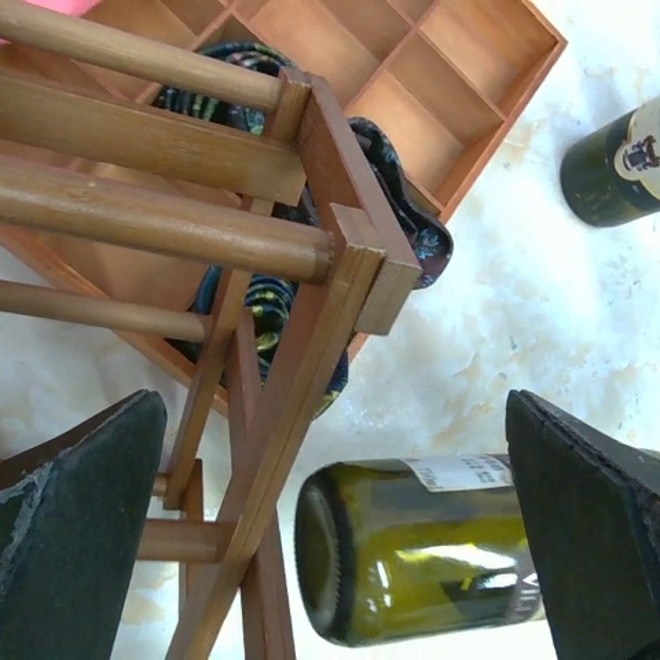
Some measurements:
Question: Advance the TCP 0.5 metres along its approach direction: would it remain short of the orange-brown compartmented tray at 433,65?
Answer: no

Question: Please say distance from gripper finger tip until the wine bottle at 414,564. Give it in meters.
Answer: 0.105 metres

Question: how much left or right till im lined up with the orange-brown compartmented tray
Give it in meters.
Answer: right by 0.065 metres

